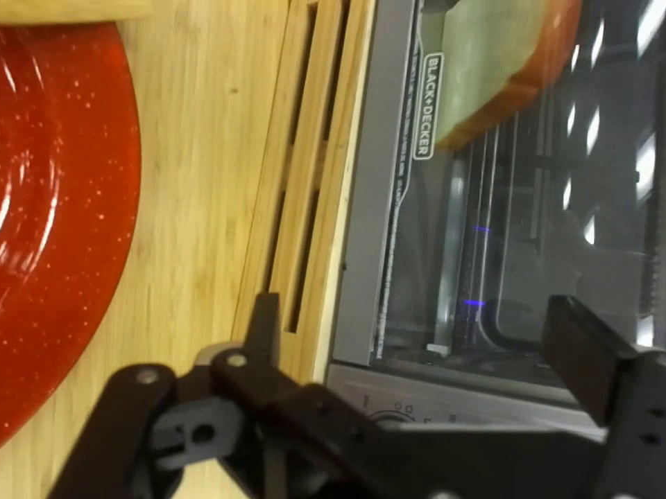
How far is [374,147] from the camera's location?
0.28 meters

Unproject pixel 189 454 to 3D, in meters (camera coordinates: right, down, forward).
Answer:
(-0.032, 0.046, 0.113)

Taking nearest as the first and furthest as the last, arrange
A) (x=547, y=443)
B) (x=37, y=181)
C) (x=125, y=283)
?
1. (x=547, y=443)
2. (x=37, y=181)
3. (x=125, y=283)

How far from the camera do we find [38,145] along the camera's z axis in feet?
0.64

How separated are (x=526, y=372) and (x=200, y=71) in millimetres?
231

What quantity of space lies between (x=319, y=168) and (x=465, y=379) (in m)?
0.14

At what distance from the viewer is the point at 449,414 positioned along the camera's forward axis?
9.47 inches

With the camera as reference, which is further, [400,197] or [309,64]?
[309,64]

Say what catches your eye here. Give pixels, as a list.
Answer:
- dial ring (391, 418)

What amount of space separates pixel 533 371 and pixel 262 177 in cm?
18.9

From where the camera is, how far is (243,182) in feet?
1.01

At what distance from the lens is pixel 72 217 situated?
20.4 centimetres

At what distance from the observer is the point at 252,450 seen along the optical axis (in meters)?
0.11

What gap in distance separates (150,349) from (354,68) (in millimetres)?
196

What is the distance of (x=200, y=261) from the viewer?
0.28 m

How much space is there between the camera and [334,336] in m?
0.28

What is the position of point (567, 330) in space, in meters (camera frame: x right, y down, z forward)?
(0.068, 0.024, 0.149)
